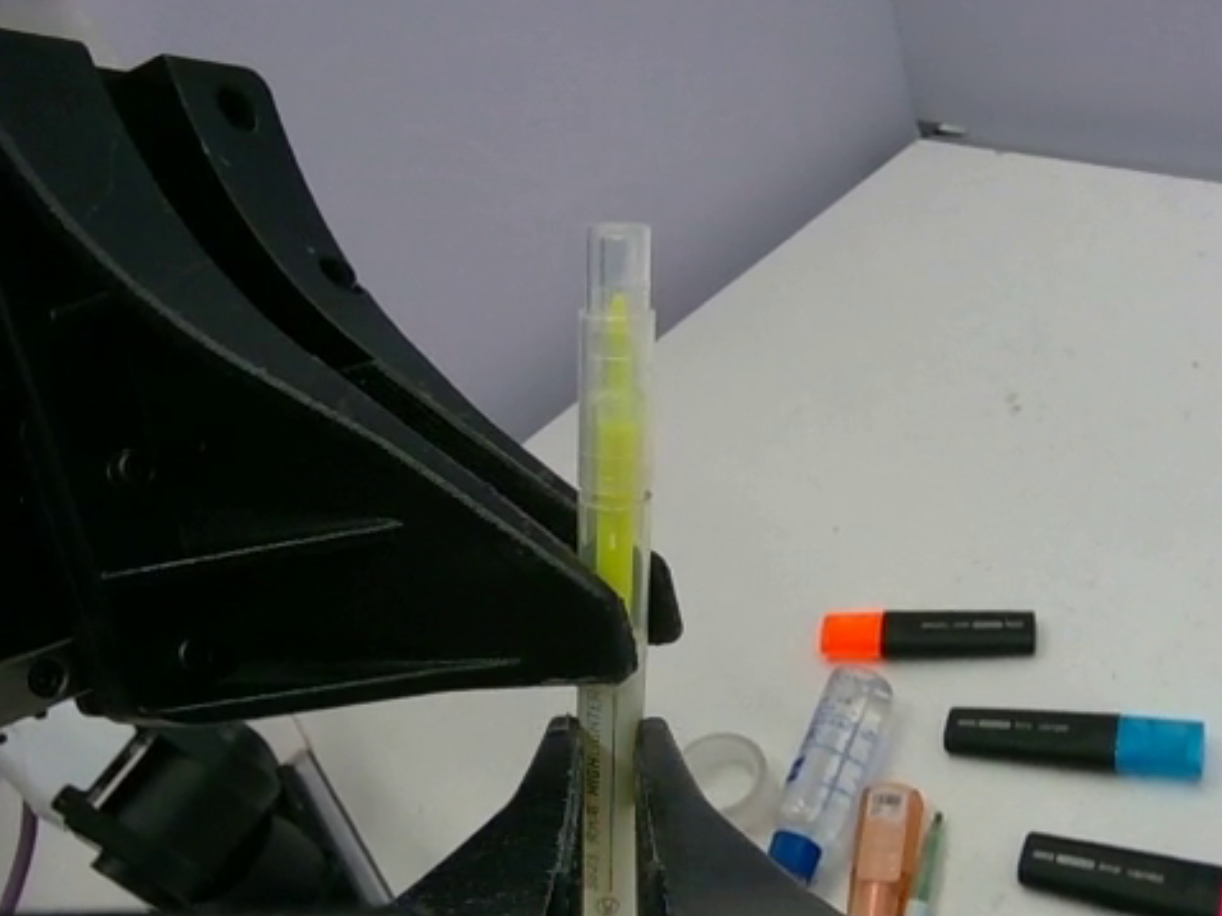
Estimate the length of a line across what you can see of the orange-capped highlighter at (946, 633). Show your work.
Physical span ≈ 10.3 cm
Edge pixels: (819, 638), (1033, 630)
Apparent span = sqrt((1033 - 819)^2 + (638 - 630)^2) = 214 px
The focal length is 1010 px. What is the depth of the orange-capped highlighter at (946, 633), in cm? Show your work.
Distance = focal length * physical span / apparent span = 1010 * 10.3 / 214 = 48.6 cm
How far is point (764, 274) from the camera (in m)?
0.815
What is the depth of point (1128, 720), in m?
0.425
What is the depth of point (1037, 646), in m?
0.486
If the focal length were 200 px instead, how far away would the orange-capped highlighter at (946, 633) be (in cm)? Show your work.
Distance = focal length * physical span / apparent span = 200 * 10.3 / 214 = 9.6 cm
